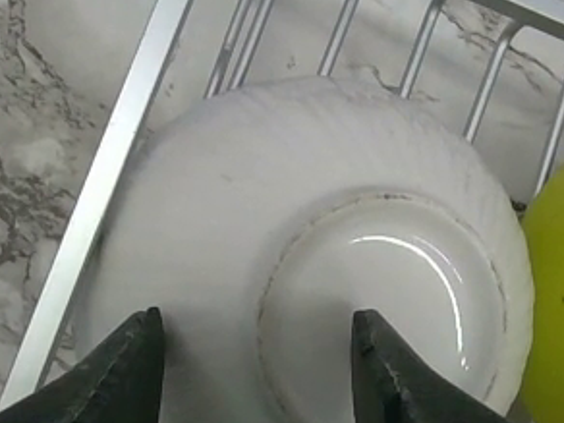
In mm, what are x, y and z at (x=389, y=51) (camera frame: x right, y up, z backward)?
(38, 57, -272)

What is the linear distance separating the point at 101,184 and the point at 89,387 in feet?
0.223

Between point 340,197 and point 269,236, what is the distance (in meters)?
0.016

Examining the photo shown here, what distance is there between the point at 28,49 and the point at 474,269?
176mm

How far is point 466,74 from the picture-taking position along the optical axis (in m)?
0.274

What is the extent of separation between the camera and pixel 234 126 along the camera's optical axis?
0.162 meters

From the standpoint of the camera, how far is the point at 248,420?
0.148 m

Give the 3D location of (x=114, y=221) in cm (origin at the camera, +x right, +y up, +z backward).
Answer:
(-3.6, -0.2, -16.4)

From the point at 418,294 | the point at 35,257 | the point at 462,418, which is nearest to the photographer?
the point at 462,418

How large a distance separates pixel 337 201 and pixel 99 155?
2.07 inches

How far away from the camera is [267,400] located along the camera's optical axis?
146mm

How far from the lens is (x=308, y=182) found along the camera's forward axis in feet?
0.499

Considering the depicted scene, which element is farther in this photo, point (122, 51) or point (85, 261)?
point (122, 51)

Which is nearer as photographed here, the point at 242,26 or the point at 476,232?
the point at 476,232

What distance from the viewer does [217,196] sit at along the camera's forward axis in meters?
0.154

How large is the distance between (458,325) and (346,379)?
0.025 m

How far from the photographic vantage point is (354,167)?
155 millimetres

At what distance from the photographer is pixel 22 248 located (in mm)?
252

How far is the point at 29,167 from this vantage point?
25.4 cm

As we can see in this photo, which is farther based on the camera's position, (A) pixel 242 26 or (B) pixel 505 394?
(A) pixel 242 26

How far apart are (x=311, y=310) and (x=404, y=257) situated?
0.070 feet

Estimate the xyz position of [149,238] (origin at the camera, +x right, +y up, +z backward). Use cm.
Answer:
(-2.7, -0.6, -15.6)

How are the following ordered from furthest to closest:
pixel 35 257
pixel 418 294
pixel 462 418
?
pixel 35 257 → pixel 418 294 → pixel 462 418
